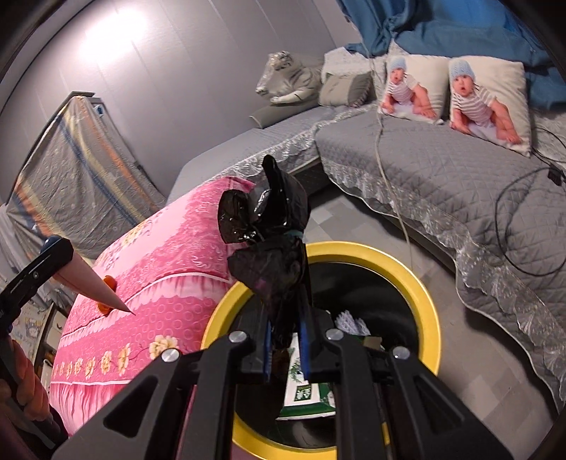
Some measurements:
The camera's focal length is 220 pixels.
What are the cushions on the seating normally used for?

They are used to support and comfort someone sitting or lying down.

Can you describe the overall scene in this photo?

An attic-like room with sloping grey walls has grey quilted seating along the back and right, with cushions on it. A table with a pink patterned cloth stands on the left. In the foreground, a gripper holds something black and crumpled above a round yellow-rimmed container with some items inside.

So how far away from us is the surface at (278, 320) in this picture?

9.8 cm.

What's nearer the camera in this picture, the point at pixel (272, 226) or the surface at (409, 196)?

The point at pixel (272, 226).

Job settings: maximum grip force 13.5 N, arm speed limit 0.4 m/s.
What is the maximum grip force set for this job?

13.5 N

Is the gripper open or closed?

Closed on a black item

